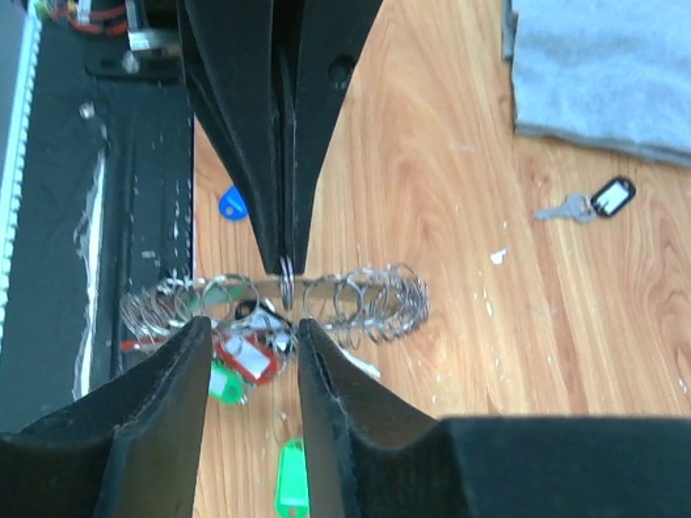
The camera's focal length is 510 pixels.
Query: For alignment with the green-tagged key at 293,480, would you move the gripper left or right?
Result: right
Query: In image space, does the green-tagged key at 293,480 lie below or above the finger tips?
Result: below
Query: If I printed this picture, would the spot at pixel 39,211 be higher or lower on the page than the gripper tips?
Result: higher
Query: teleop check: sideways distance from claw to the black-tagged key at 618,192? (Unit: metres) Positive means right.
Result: 0.284
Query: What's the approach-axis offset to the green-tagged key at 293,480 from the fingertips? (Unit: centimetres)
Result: 1.9
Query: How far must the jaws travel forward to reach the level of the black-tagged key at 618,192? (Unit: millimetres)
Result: 228
